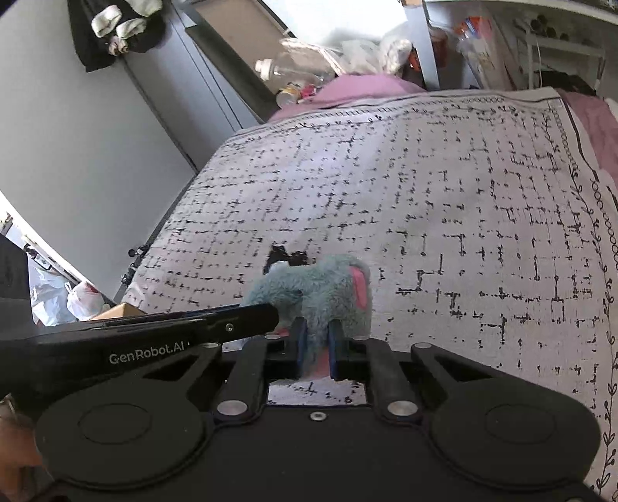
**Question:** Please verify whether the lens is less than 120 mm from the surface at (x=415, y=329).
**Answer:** Nope

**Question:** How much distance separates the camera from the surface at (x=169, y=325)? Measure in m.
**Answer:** 0.103 m

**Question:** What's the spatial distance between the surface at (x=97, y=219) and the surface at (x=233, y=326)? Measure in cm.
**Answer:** 144.1 cm

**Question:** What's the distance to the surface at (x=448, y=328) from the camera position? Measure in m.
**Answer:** 0.221 m

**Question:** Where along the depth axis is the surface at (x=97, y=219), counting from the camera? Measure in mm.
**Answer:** 1146 mm

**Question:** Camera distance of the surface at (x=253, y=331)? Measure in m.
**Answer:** 0.144 m

